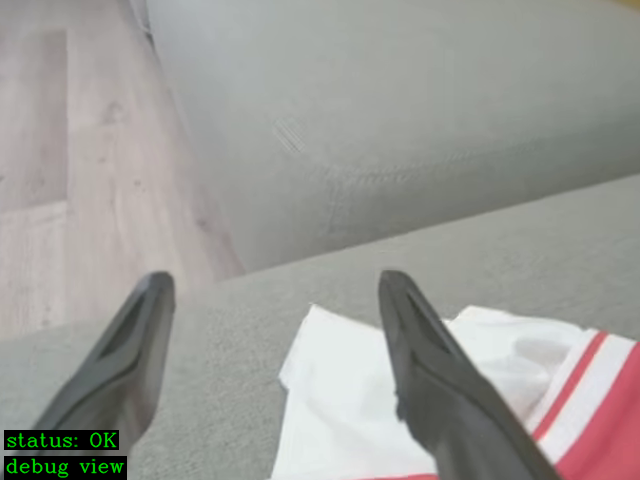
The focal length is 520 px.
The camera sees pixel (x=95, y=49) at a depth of 1.64 m.
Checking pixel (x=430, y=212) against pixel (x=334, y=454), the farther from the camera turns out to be pixel (x=430, y=212).
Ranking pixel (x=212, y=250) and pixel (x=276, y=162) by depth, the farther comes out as pixel (x=212, y=250).
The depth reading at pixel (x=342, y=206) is 0.43 m.
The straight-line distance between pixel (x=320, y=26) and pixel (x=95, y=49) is 1.32 m.
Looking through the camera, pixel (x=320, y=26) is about 0.61 m away.
